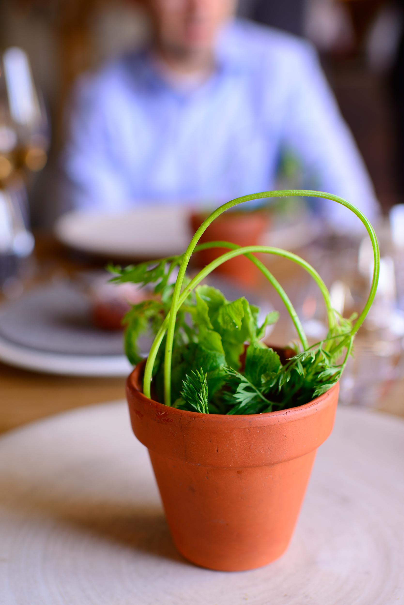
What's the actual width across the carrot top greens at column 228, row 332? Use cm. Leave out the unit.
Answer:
10.4
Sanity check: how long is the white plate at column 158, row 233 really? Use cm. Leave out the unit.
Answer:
25.8
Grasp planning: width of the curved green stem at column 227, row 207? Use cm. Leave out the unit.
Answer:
9.1
